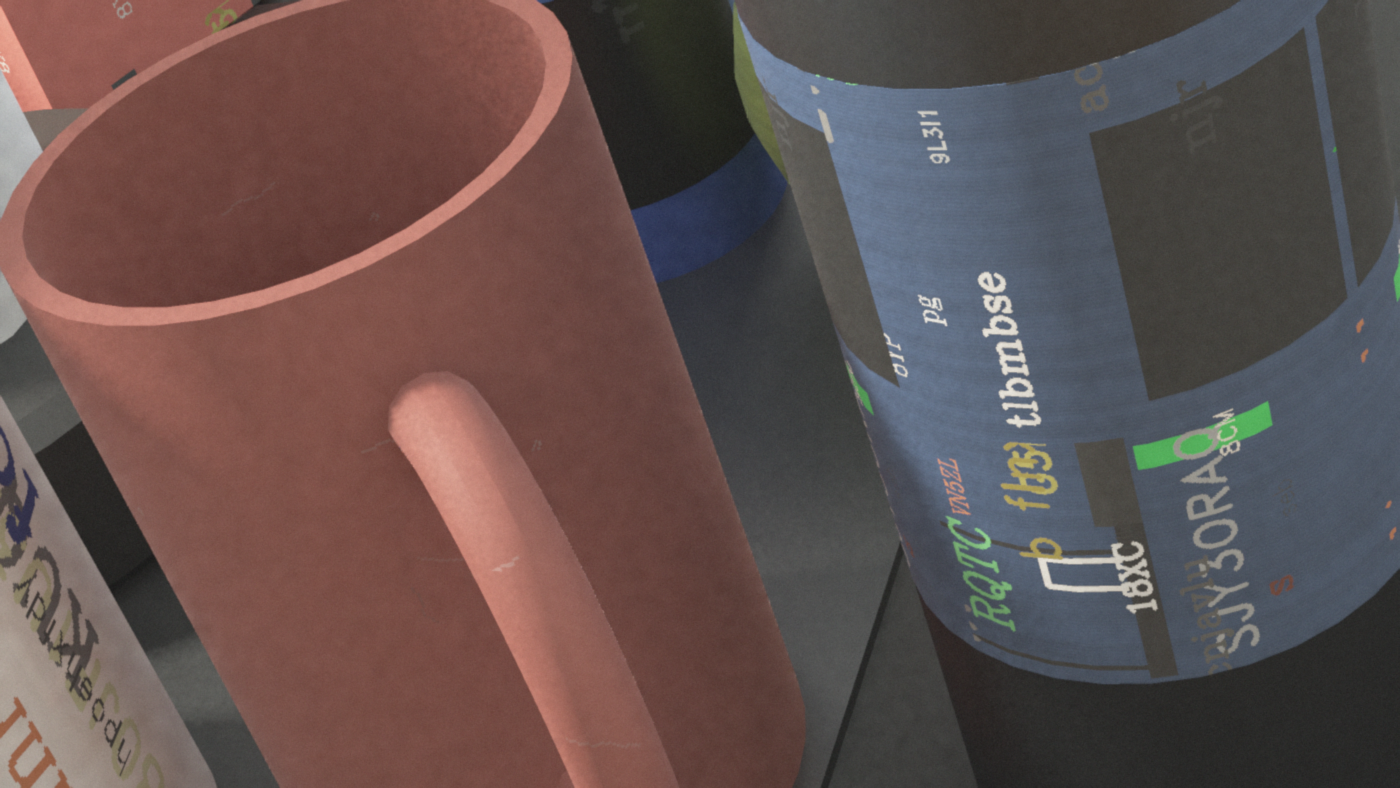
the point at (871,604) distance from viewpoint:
14 inches
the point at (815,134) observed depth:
10 inches
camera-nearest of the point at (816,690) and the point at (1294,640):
the point at (1294,640)
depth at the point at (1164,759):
11 inches
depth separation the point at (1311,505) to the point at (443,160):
2 inches
